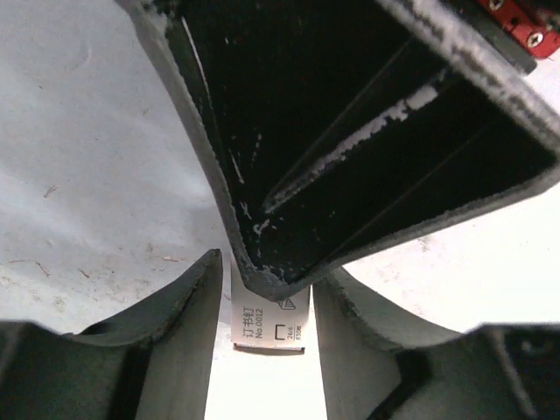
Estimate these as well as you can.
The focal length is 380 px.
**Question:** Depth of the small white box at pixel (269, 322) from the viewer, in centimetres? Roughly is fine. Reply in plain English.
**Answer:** Measured from the camera, the small white box at pixel (269, 322) is 15 centimeters away.

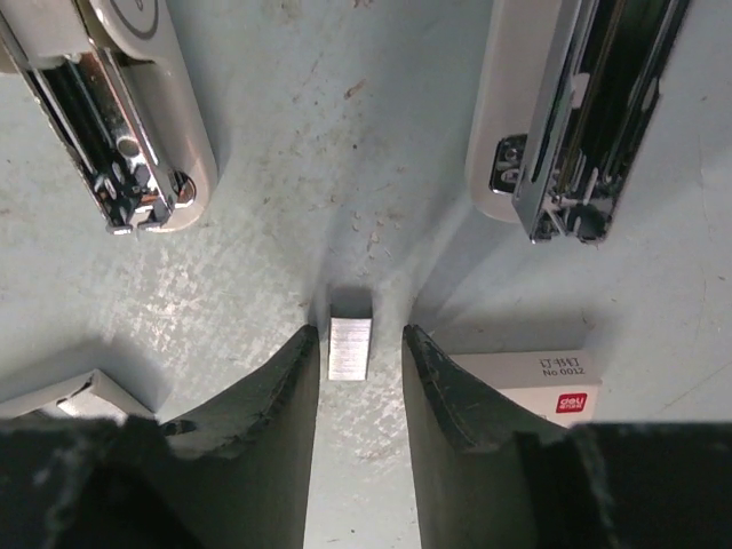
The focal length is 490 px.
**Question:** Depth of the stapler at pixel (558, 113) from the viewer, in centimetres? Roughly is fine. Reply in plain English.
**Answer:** Measured from the camera, the stapler at pixel (558, 113) is 8 centimeters away.

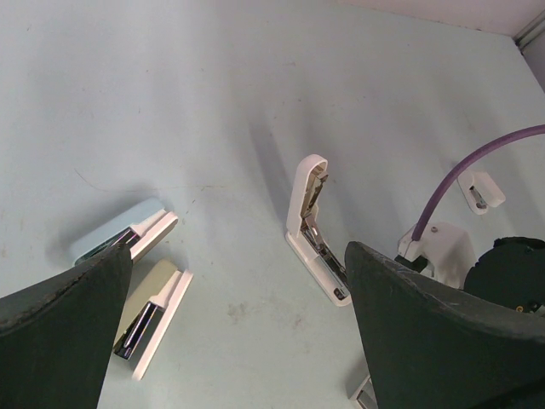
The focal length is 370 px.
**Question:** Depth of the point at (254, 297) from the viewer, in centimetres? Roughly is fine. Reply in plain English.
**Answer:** Measured from the camera, the point at (254, 297) is 39 centimeters away.

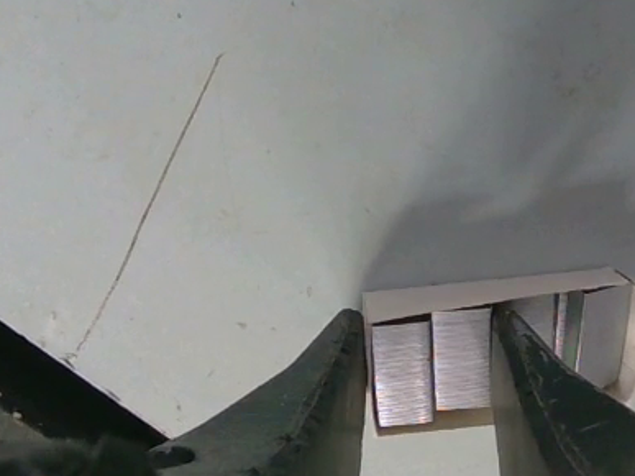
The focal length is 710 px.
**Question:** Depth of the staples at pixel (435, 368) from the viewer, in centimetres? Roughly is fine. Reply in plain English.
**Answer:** Measured from the camera, the staples at pixel (435, 368) is 14 centimeters away.

